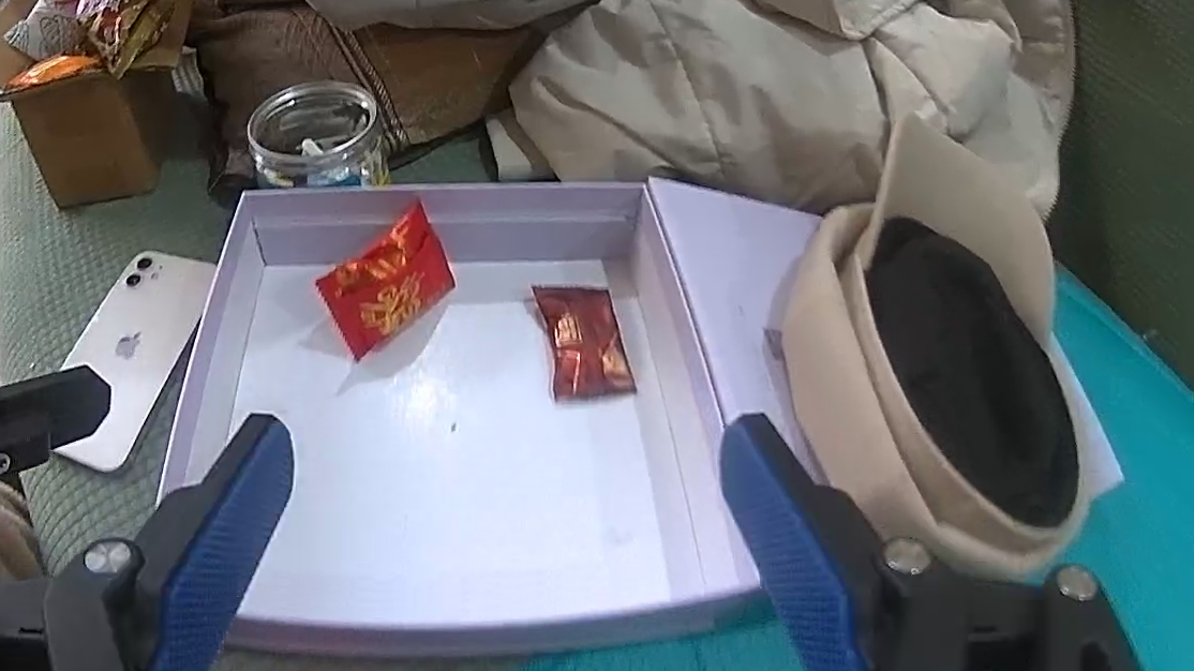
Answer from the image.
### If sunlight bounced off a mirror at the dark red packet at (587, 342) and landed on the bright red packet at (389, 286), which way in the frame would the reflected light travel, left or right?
left

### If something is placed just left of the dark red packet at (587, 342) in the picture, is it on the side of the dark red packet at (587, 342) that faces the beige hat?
no

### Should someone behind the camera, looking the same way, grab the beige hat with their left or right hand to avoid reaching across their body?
right

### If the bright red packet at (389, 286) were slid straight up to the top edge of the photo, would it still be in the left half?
yes

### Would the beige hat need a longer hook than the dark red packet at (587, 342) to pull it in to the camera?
no

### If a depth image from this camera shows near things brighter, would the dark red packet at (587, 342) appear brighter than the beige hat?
no

